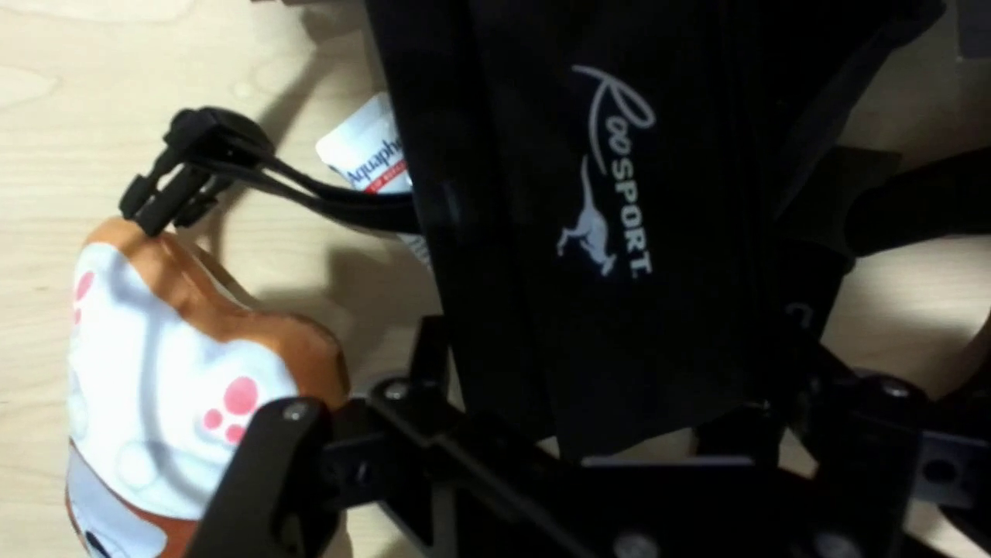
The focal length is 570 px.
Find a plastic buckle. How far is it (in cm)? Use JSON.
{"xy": [214, 134], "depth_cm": 15.7}
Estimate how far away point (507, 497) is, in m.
0.081
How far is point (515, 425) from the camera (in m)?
0.153
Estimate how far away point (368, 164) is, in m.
0.175
